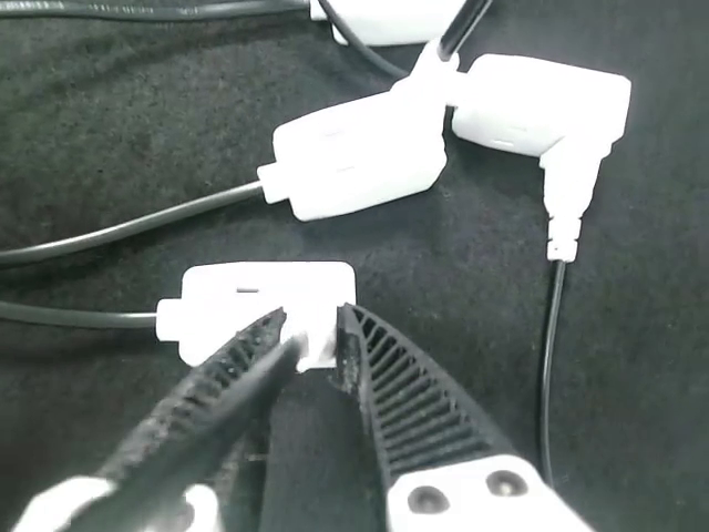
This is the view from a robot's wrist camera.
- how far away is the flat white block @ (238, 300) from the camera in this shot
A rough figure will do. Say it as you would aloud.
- Thirteen centimetres.
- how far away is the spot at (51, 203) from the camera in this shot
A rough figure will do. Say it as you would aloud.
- Fifteen centimetres.
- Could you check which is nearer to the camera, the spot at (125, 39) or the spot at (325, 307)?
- The spot at (325, 307).
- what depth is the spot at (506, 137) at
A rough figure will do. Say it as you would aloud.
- Sixteen centimetres.
